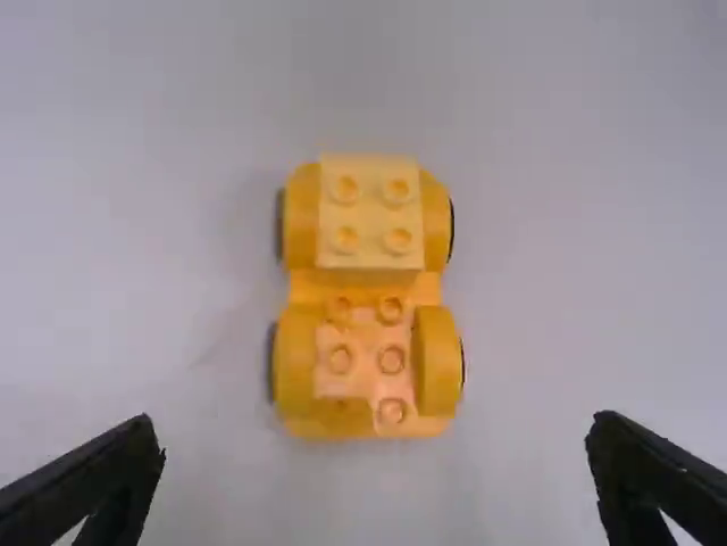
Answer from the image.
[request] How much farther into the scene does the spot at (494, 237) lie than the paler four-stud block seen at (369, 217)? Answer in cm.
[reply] 4.7
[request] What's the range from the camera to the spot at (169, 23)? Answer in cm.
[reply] 20.9
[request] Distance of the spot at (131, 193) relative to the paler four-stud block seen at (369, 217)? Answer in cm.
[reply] 10.5
